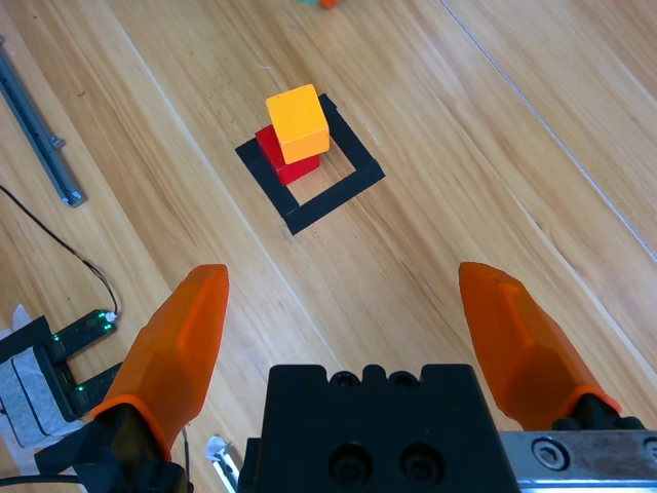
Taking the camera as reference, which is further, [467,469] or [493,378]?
[493,378]

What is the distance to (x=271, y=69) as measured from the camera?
0.395 meters

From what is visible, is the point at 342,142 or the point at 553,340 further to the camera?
the point at 342,142

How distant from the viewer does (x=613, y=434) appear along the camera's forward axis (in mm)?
76

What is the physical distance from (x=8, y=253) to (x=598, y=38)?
1.979 feet

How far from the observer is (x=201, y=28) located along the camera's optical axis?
0.404 metres

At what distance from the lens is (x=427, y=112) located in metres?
0.384

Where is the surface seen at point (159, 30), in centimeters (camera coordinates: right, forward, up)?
(-17.2, 40.5, 22.9)

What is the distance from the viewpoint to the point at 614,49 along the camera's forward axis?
39.0 cm

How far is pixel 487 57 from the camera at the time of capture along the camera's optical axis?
15.49 inches

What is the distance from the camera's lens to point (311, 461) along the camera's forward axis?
0.213ft

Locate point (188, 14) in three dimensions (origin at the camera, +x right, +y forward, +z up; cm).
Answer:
(-14.3, 40.7, 24.6)

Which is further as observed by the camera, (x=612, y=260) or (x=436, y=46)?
(x=436, y=46)

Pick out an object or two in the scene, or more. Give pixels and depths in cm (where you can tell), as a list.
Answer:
- table [493,153]: 37.5 cm
- rectangular block [300,125]: 29.8 cm
- red cube [278,155]
- thin black cable [51,234]

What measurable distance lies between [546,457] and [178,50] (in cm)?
45.0

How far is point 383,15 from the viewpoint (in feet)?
1.319

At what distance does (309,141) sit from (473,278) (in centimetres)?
20.7

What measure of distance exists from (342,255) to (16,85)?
1.169ft
